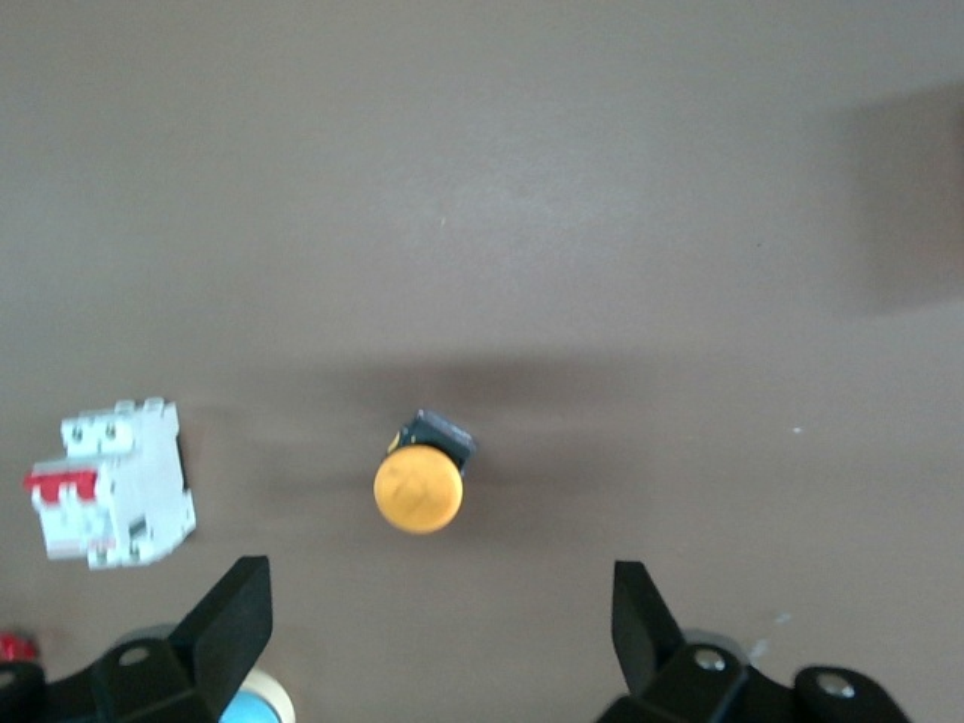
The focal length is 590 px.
Input: Tell me if the yellow button @ column 416, row 481 is further right than the fingers. Format: JSON
Output: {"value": false}
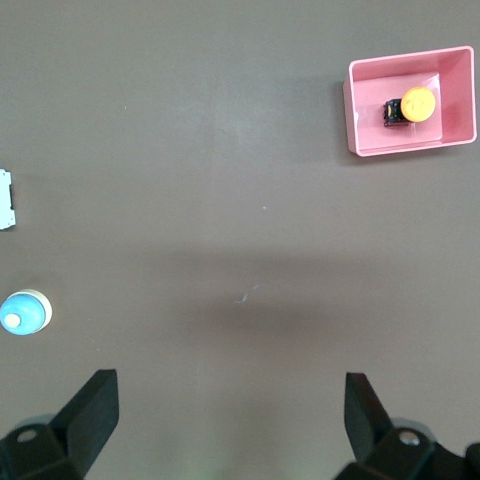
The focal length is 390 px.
Input: Tell me if the yellow button @ column 419, row 100 is further right than the fingers. Format: JSON
Output: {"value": true}
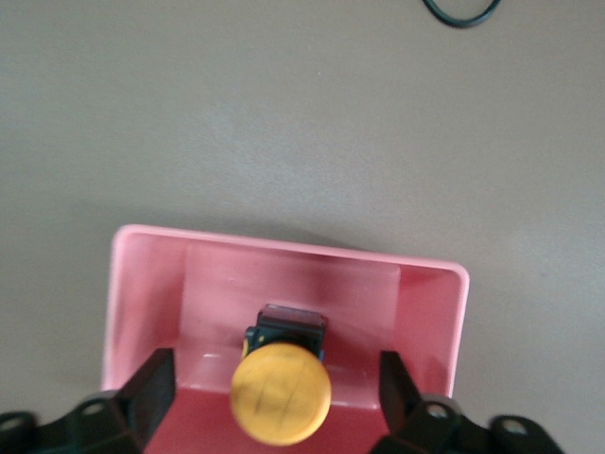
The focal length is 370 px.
Input: Tell me if the pink box @ column 187, row 290 is further right than the fingers. Format: JSON
Output: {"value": false}
